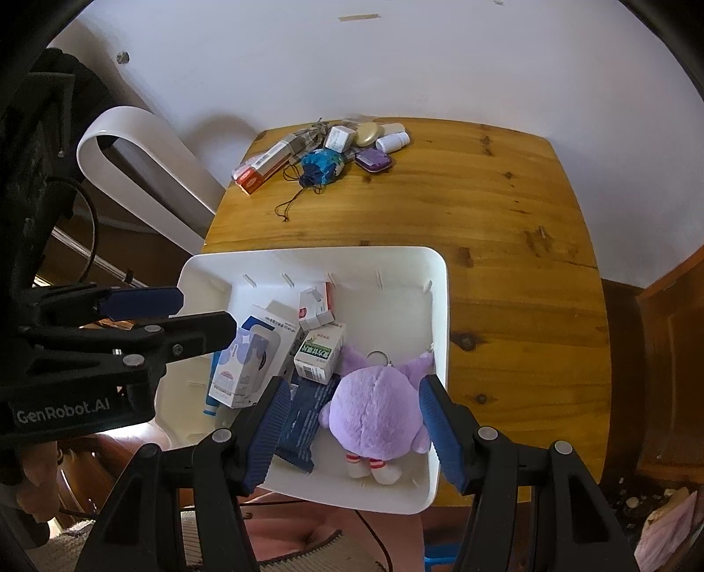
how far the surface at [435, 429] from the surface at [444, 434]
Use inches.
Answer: 0.3 in
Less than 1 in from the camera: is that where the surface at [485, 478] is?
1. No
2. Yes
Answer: 1
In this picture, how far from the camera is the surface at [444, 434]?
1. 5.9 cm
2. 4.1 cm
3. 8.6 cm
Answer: 3
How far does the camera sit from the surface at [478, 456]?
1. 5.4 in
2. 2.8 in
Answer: 2
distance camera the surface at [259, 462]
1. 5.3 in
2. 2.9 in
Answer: 2
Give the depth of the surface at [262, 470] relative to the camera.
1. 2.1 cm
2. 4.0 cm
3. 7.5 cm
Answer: 3
